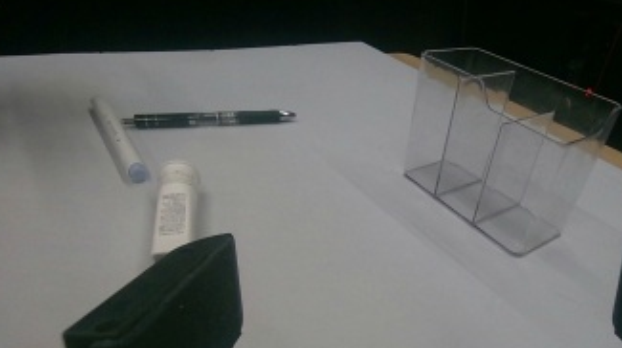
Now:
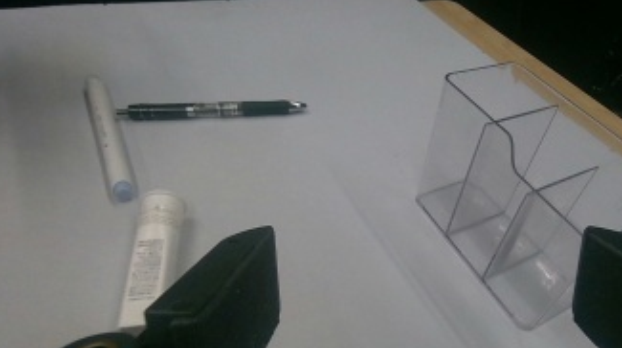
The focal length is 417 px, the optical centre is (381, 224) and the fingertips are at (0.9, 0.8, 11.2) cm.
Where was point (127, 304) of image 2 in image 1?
[158, 239]
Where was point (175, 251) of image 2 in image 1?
[195, 206]
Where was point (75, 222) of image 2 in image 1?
[93, 198]
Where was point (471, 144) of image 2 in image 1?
[448, 108]
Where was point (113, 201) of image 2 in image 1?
[128, 182]
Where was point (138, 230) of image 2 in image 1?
[161, 188]
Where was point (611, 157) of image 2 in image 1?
[565, 102]
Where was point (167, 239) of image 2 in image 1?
[189, 194]
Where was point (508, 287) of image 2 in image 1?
[497, 229]
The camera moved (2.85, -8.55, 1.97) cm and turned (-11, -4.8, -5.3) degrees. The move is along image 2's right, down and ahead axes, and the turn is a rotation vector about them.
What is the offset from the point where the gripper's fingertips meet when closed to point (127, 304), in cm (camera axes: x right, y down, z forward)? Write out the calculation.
In image 1: (158, 239)
Lens distortion: small
Corrected for the turn = (158, 239) rotated by (11, 4.8, 5.3) degrees = (201, 141)
Disparity in y = 141 - 304 = -163 px
Pixels from centre = 141 - 224 = -83 px
Depth = (focal length · move down - pixels from centre · move ahead) / disparity = (417 · (-8.55) - (-83) · 1.97) / (-163) = (-3565.35 - (-163.51)) / (-163) = -3401.84 / (-163) = 20.9 cm
Right of the camera ≈ -12.9 cm
Down from the camera ≈ 4.1 cm
Offset = (right, down, depth) - fingertips = (-12.9, 4.1, 20.9) - (0.9, 0.8, 11.2) = (-13.8, 3.3, 9.7) cm
Would closing now pinch that exact spot? no
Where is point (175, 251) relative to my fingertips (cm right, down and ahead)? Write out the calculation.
In image 1: (195, 206)
Lens distortion: small
Corrected for the turn = (195, 206) rotated by (11, 4.8, 5.3) degrees = (237, 110)
Disparity in y = 110 - 251 = -141 px
Pixels from centre = 110 - 224 = -114 px
Depth = (focal length · move down - pixels from centre · move ahead) / disparity = (417 · (-8.55) - (-114) · 1.97) / (-141) = (-3565.35 - (-224.58)) / (-141) = -3340.77 / (-141) = 23.7 cm
Right of the camera = (x - centre x) · depth / focal length = (175 - 381) · 23.7 / 417 = -11.7 cm
Down from the camera = (y - centre y) · depth / focal length = (251 - 224) · 23.7 / 417 = 1.5 cm
Offset = (right, down, depth) - fingertips = (-11.7, 1.5, 23.7) - (0.9, 0.8, 11.2) = (-12.6, 0.7, 12.5) cm
Would closing now pinch that exact spot? no
